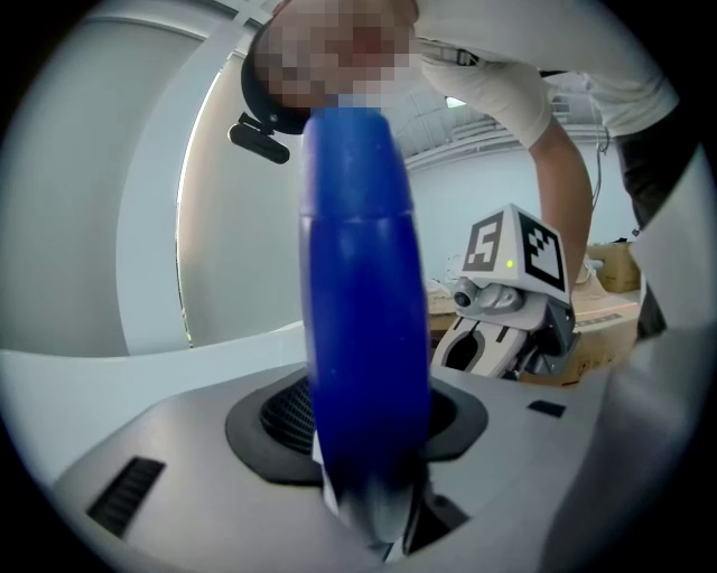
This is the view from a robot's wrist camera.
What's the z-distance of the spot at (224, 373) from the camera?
36.9 cm
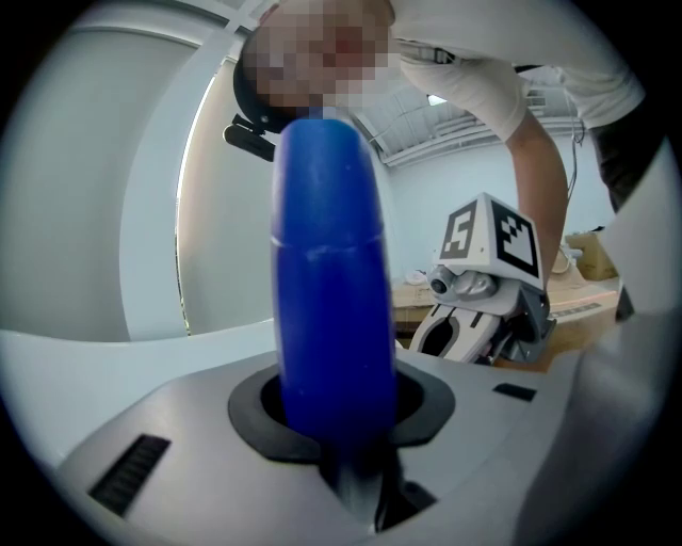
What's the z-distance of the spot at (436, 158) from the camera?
255.3 cm
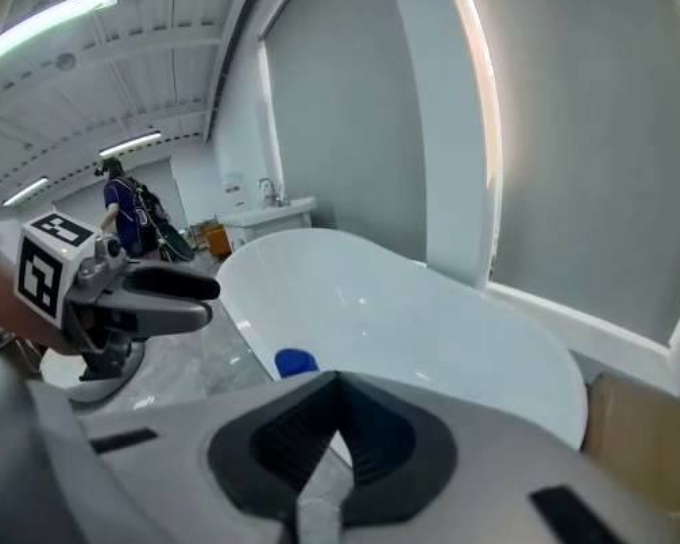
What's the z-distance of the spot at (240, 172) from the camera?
243.5 cm
